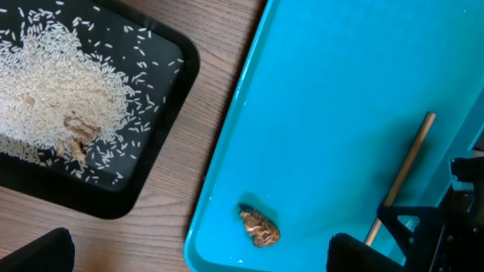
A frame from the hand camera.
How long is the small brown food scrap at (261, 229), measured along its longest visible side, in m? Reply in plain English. 0.048 m end to end.
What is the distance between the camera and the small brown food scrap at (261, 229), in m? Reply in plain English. 0.330 m from the camera.
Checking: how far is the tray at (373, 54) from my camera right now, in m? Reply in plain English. Somewhere near 0.315 m.
